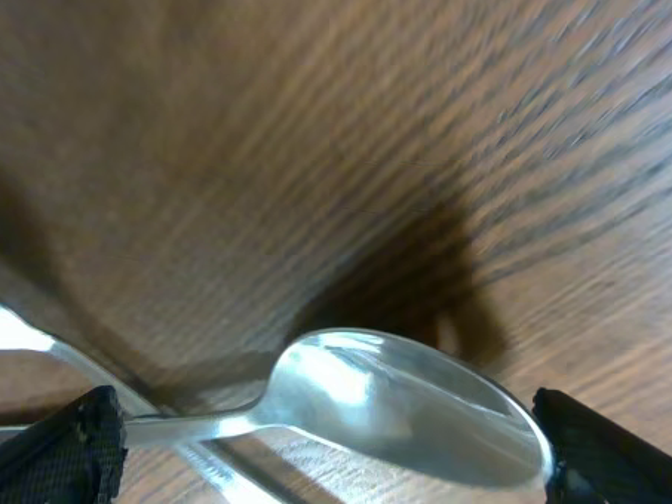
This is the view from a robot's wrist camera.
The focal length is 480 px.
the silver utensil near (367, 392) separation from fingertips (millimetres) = 12
